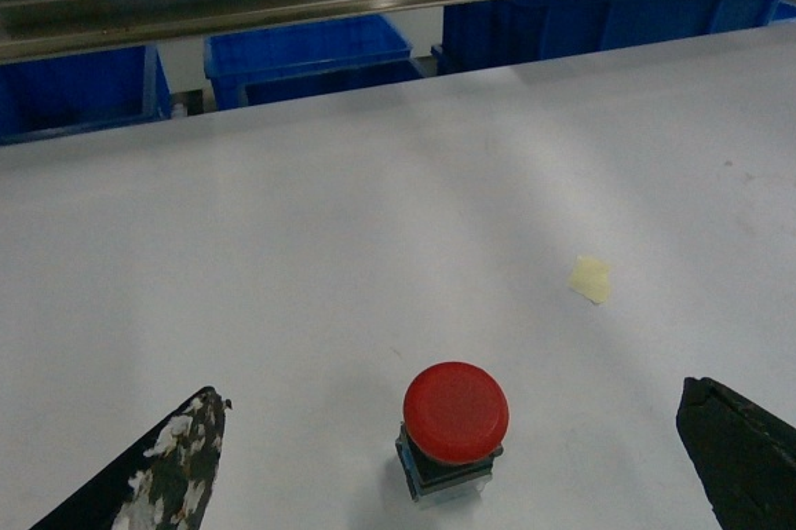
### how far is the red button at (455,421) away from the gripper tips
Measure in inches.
3.9

